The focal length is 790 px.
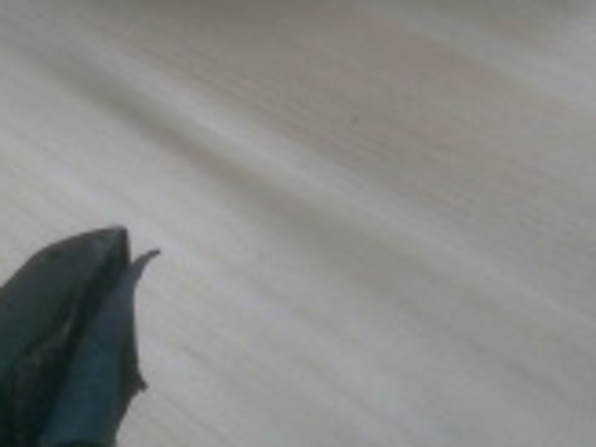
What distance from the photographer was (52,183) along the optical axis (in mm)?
172

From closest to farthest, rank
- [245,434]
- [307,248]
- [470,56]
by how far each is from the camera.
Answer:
[245,434]
[307,248]
[470,56]

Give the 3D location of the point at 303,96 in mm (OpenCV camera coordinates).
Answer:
(1, -29, 182)

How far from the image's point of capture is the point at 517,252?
0.505ft

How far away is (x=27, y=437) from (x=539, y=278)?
109mm

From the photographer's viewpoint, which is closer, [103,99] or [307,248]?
[307,248]

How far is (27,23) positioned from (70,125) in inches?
1.57

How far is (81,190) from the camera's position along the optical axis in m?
0.170

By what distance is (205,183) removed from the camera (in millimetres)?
169

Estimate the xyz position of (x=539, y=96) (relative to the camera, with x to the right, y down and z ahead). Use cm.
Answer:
(5.4, -2.9, 17.6)

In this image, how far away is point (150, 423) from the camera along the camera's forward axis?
13.9 centimetres

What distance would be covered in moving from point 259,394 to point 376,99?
0.074m

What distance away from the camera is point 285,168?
170 mm

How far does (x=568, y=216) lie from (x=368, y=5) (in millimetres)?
75

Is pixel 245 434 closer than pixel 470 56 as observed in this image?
Yes

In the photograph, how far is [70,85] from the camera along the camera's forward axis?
18.9 cm

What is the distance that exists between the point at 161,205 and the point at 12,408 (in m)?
0.104

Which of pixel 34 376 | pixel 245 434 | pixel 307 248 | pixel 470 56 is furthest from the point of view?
pixel 470 56

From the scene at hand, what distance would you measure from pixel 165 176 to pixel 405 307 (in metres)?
0.060

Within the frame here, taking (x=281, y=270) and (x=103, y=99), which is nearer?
(x=281, y=270)

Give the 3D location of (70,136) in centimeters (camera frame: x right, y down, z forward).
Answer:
(-5.1, -2.0, 18.0)

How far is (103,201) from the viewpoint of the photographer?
0.552 ft

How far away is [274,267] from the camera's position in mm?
156
